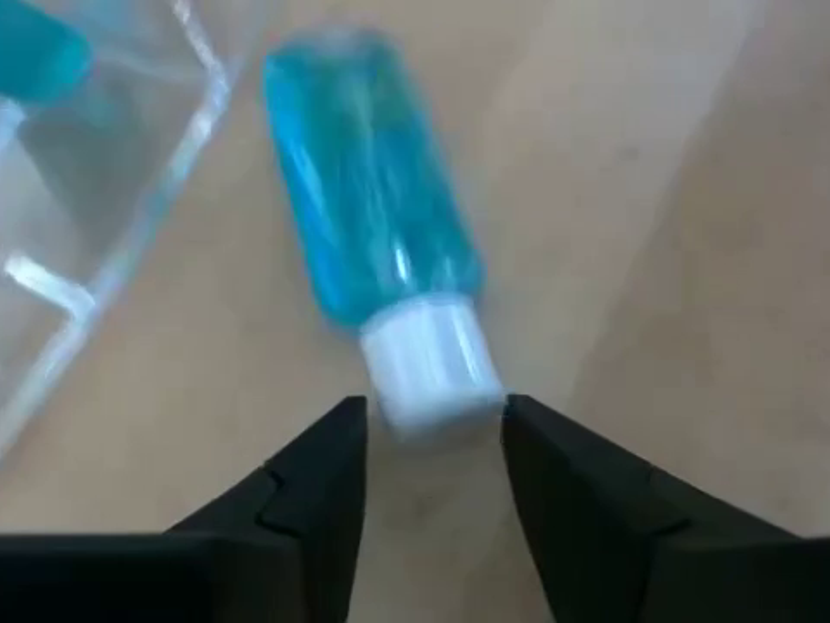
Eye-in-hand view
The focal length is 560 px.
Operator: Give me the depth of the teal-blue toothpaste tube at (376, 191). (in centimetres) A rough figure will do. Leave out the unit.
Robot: 10
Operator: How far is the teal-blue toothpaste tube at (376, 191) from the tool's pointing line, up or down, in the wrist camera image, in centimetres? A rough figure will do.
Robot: 4 up
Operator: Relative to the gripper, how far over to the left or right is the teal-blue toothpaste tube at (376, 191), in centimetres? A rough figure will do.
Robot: 1 left
